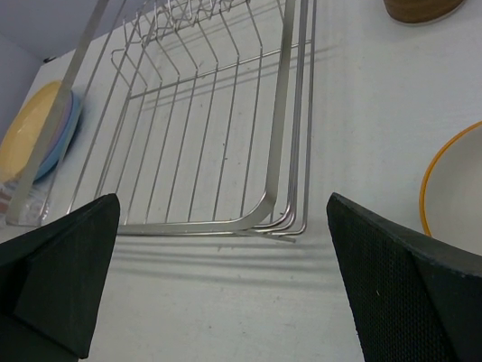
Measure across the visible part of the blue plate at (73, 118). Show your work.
Actual size ≈ 13.8 cm
Edge pixels: (46, 173), (78, 98)
Apparent size = √((78 - 46)² + (173 - 98)²) = 82 px
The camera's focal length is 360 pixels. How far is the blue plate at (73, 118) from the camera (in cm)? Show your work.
Depth = focal length × actual size / apparent size = 360 × 13.8 / 82 = 60.6 cm
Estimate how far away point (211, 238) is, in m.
0.343
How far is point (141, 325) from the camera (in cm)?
34.3
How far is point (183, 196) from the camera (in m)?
0.390
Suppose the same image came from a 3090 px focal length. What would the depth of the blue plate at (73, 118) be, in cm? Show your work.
Depth = focal length × actual size / apparent size = 3090 × 13.8 / 82 = 520.0 cm
